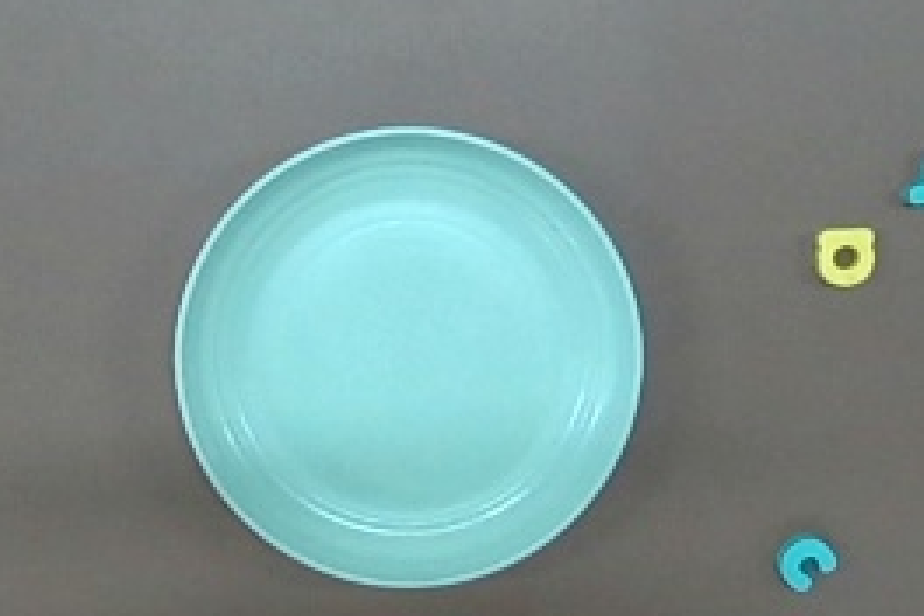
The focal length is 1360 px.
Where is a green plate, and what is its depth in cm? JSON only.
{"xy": [404, 327], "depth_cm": 59.1}
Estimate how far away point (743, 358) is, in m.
0.600
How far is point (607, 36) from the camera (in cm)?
57.6
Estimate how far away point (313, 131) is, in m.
0.581
